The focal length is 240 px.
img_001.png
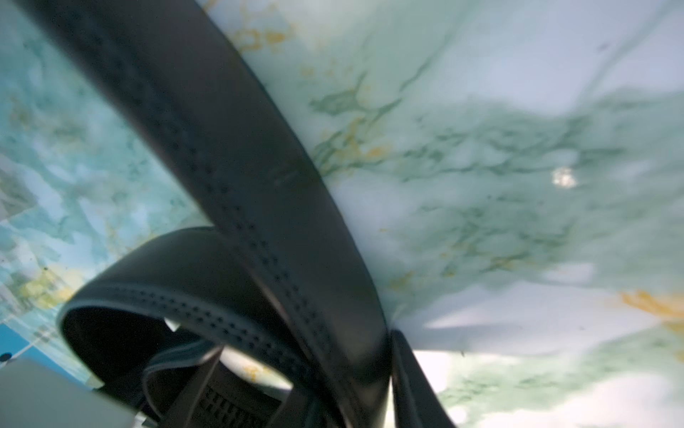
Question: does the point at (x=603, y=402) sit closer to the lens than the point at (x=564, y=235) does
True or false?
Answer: False

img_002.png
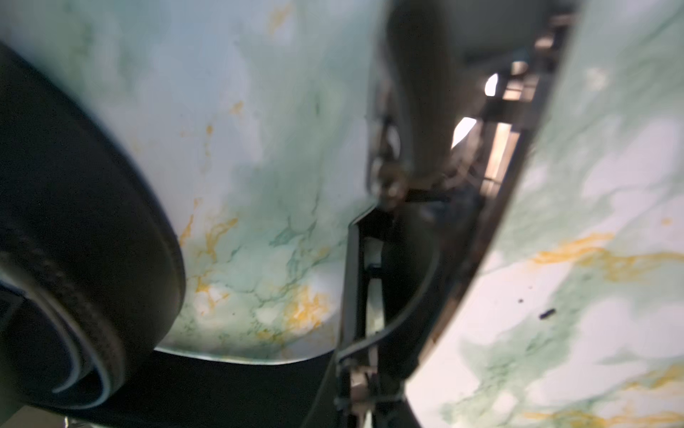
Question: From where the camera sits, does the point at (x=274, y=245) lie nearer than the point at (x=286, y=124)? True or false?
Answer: False

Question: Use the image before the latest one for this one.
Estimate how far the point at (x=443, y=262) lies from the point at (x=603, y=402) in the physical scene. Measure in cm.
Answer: Roughly 7.2 cm

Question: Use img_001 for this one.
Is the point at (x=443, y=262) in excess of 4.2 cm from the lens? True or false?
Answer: True

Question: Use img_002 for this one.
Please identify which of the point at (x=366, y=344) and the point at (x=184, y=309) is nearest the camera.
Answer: The point at (x=366, y=344)

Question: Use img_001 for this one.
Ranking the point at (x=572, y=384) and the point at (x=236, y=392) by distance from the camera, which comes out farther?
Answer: The point at (x=236, y=392)

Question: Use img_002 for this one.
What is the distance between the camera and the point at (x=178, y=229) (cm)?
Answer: Roughly 9.8 cm

